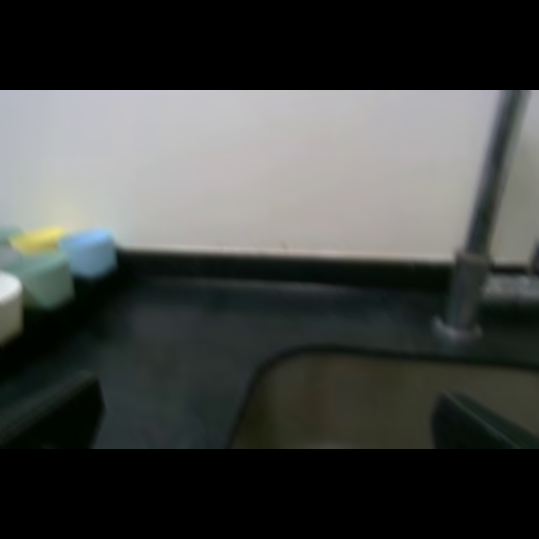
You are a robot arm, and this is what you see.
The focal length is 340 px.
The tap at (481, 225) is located 12.9 in from the end effector's fingertips.
